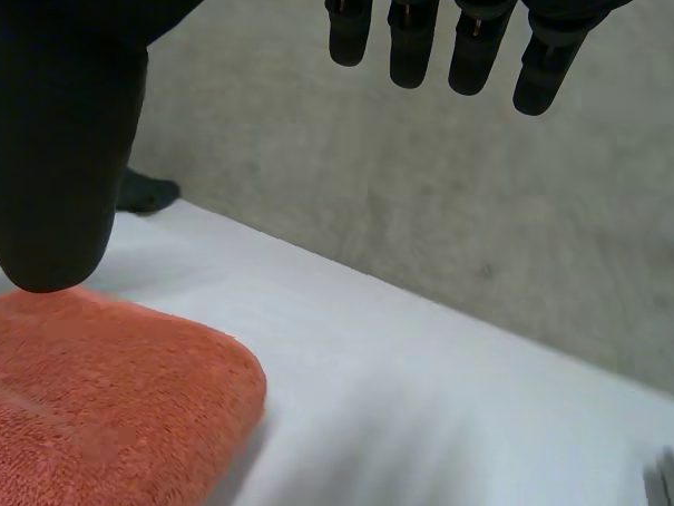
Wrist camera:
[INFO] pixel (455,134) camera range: 602 mm
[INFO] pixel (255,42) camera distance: 713 mm
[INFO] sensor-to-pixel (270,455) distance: 276 mm
